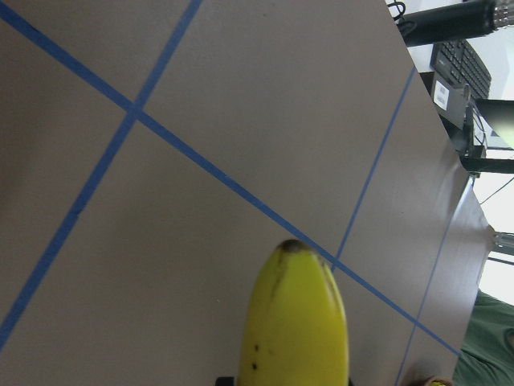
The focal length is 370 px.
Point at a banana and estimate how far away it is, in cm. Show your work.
Pixel: (295, 338)
Opposite edges: (247, 312), (344, 312)
Span in pixels = 344 - 247 = 97 px
True span ~ 3.1 cm
Depth = focal length * true span / span in pixels = 370 * 3.1 / 97 = 11.8 cm
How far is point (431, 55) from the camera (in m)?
0.947
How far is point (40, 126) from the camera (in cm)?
29.1
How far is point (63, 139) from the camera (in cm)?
30.3
